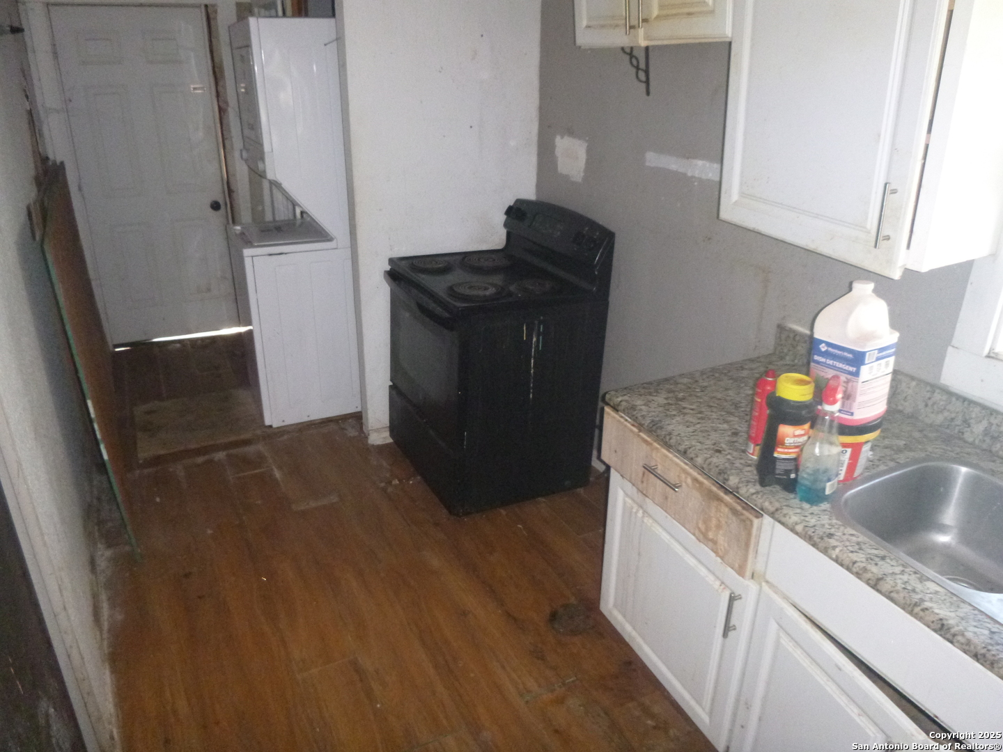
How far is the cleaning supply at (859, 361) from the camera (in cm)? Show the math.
Opposite edges: (864, 280), (840, 424)
True span ≈ 30.7 cm
Span in the image = √((864 − 840)² + (424 − 280)²) = 146 px
Focal length ≈ 720 px
Depth = focal length × true span ÷ span in the image = 720 × 30.7 ÷ 146 = 151.4 cm
